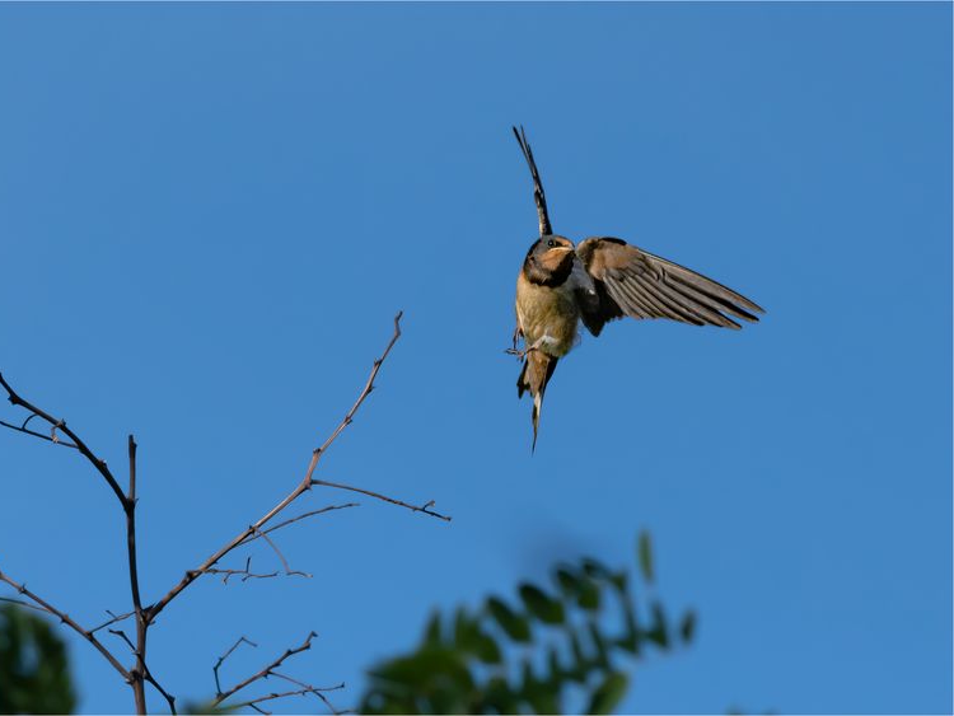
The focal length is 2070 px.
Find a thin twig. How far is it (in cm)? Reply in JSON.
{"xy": [299, 487], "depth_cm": 136.2}
